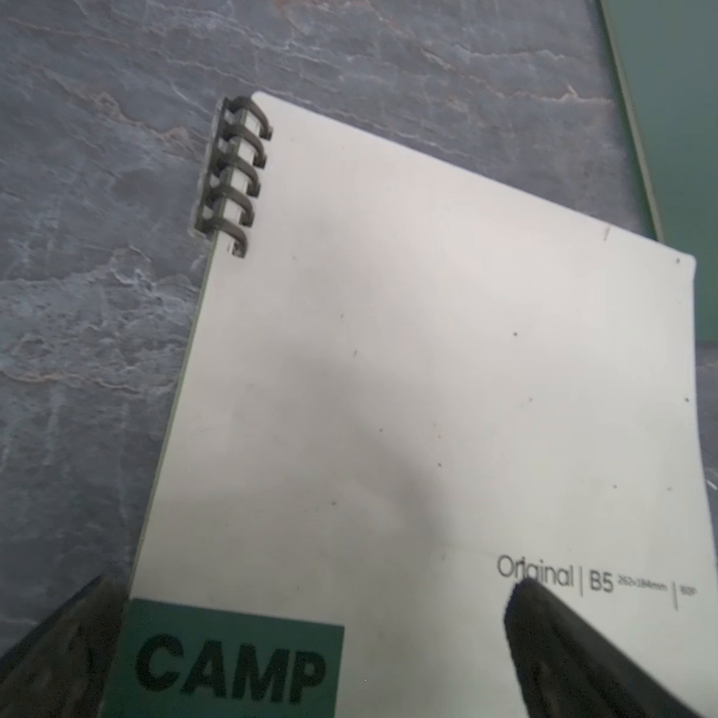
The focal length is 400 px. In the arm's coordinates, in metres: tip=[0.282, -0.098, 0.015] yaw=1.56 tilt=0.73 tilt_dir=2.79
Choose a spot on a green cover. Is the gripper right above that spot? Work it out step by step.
Green cover: pixel (198, 664)
Spot straight below the gripper: (305, 576)
Offset right in the picture ≈ -0.026 m
Offset up in the picture ≈ -0.016 m
Picture right, in the arm's axes = (cos(yaw), sin(yaw)) = (cos(1.56), sin(1.56)) = (0.011, 1.000)
Picture up, in the arm's axes = (-sin(yaw), cos(yaw)) = (-1.000, 0.011)
Move = offset right × picture right + offset up × picture up = -0.026 × (0.011, 1.000) + (-0.016) × (-1.000, 0.011) = (0.016, -0.026) m
New position = tip + move = (0.282, -0.098) + (0.016, -0.026) = (0.298, -0.124) m
Distance to move = √(0.016² + (-0.026)²) = 0.031 m
Lined up (within 0.02 m)? 0.031 ≥ 0.02, so no
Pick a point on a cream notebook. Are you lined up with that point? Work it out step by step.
Cream notebook: pixel (430, 437)
Spot straight below the gripper: (305, 576)
Offset right in the picture ≈ 0.040 m
Offset up in the picture ≈ 0.034 m
Picture right, in the arm's axes = (cos(yaw), sin(yaw)) = (cos(1.56), sin(1.56)) = (0.011, 1.000)
Picture up, in the arm's axes = (-sin(yaw), cos(yaw)) = (-1.000, 0.011)
Move = offset right × picture right + offset up × picture up = 0.040 × (0.011, 1.000) + 0.034 × (-1.000, 0.011) = (-0.034, 0.040) m
New position = tip + move = (0.282, -0.098) + (-0.034, 0.040) = (0.248, -0.058) m
Distance to move = √((-0.034)² + 0.040²) = 0.052 m
Lined up (within 0.02 m)? 0.052 ≥ 0.02, so no
